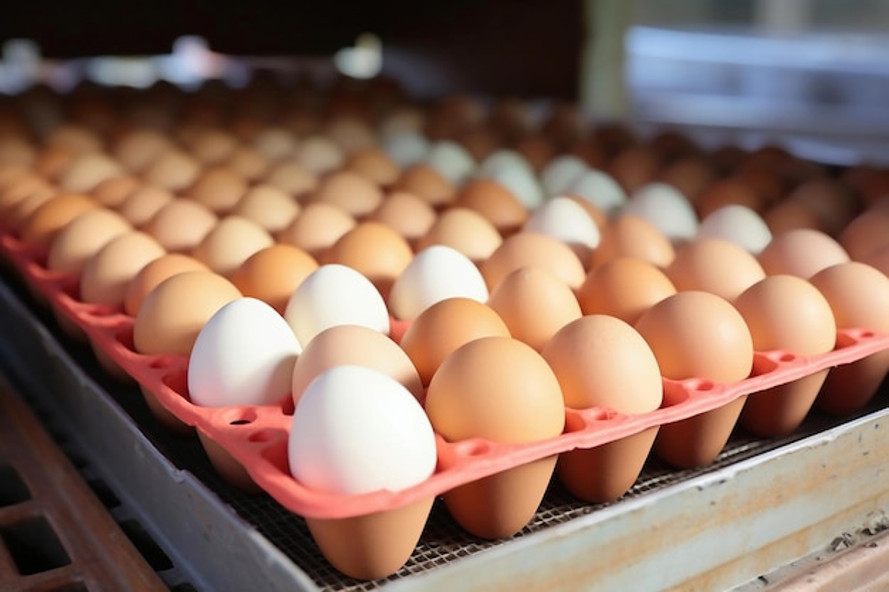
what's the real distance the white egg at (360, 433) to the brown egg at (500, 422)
4.7 cm
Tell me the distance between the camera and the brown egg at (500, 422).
45.6 cm
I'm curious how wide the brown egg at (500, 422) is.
4.0 cm
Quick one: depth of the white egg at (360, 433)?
43.4 cm
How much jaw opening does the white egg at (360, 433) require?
4.2 cm
